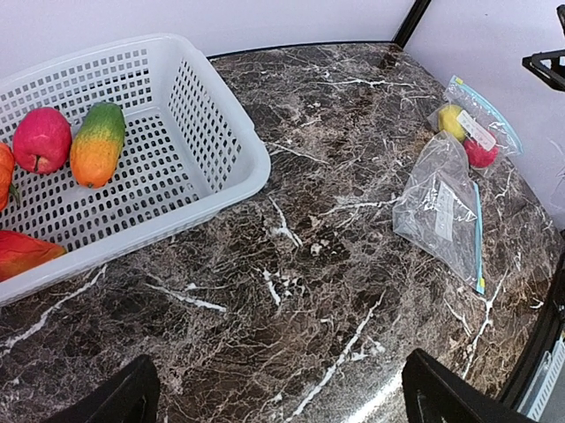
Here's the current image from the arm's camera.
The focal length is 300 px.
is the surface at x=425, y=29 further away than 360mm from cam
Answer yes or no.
yes
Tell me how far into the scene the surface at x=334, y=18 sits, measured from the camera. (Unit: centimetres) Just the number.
58.5
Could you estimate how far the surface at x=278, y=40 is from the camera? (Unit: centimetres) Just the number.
56.3
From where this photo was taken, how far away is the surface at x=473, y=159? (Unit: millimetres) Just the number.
478
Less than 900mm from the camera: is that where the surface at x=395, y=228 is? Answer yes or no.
yes
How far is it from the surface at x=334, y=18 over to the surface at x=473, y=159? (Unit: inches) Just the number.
16.9
